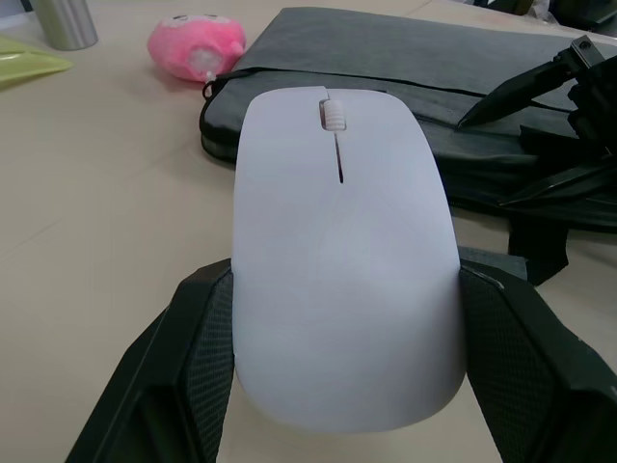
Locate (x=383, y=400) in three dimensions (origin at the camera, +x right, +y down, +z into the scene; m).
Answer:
(0.016, 0.037, 0.082)

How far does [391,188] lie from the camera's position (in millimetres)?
97

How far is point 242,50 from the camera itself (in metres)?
0.354

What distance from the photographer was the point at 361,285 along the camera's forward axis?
8.5 centimetres

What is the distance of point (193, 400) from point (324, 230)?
0.150ft

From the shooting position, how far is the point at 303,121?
11.2cm

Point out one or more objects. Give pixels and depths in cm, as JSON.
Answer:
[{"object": "white mouse", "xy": [339, 250], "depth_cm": 8.8}]

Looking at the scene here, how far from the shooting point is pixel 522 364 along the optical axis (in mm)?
64

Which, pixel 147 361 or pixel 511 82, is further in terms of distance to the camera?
pixel 511 82

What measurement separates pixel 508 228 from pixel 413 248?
7.48 inches

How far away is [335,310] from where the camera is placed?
8.3cm

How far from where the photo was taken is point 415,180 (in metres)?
0.099

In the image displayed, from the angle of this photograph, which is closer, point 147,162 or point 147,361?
point 147,361

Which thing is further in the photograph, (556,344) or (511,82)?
(511,82)

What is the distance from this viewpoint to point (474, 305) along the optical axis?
0.081 meters

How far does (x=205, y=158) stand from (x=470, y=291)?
0.791 ft

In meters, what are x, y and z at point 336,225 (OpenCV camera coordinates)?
(0.007, -0.001, 0.091)

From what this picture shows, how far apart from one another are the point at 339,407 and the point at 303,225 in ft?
0.136
